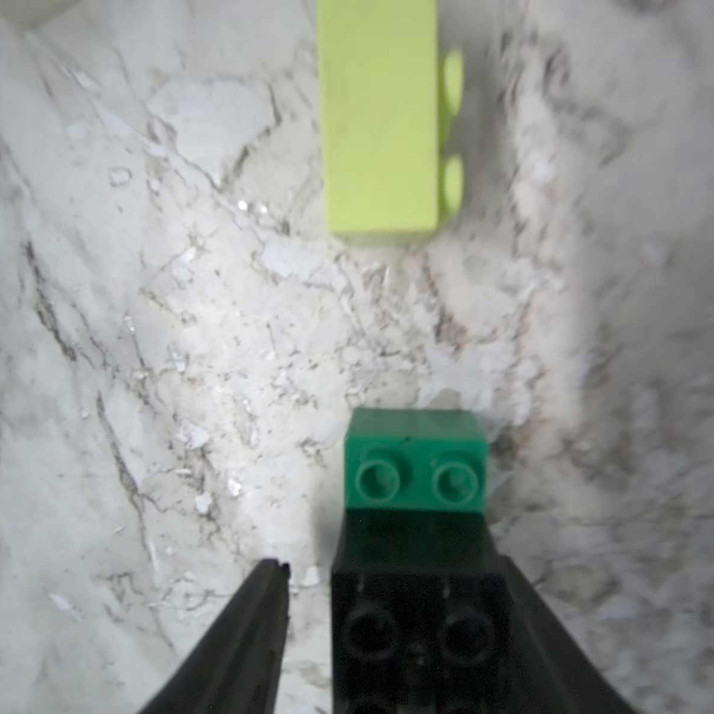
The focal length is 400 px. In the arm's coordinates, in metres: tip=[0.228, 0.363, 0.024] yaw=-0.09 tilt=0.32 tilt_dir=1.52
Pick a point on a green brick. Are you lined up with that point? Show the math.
Green brick: at (417, 471)
Where the gripper would land: (376, 540)
Error right in the image: about 0.009 m
Error up in the image: about 0.027 m
Image right, in the arm's axes = (cos(yaw), sin(yaw)) = (cos(-0.09), sin(-0.09)) = (0.996, -0.090)
Image up, in the arm's axes = (-sin(yaw), cos(yaw)) = (0.090, 0.996)
Move = error right * image right + error up * image up = 0.009 * (0.996, -0.090) + 0.027 * (0.090, 0.996) = (0.011, 0.026) m
New position = tip + move = (0.228, 0.363) + (0.011, 0.026) = (0.239, 0.389) m
Distance to move = sqrt(0.011^2 + 0.026^2) = 0.028 m
Lined up (within 0.02 m)? 0.028 >= 0.02, so no
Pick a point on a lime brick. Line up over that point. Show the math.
Lime brick: at (380, 117)
Where the gripper would land: (376, 540)
Error right in the image: about 0.000 m
Error up in the image: about 0.090 m
Image right, in the arm's axes = (cos(yaw), sin(yaw)) = (cos(-0.09), sin(-0.09)) = (0.996, -0.090)
Image up, in the arm's axes = (-sin(yaw), cos(yaw)) = (0.090, 0.996)
Move = error right * image right + error up * image up = 0.000 * (0.996, -0.090) + 0.090 * (0.090, 0.996) = (0.008, 0.090) m
New position = tip + move = (0.228, 0.363) + (0.008, 0.090) = (0.236, 0.453) m
Distance to move = sqrt(0.008^2 + 0.090^2) = 0.090 m
Lined up already (within 0.02 m)? 0.090 >= 0.02, so no
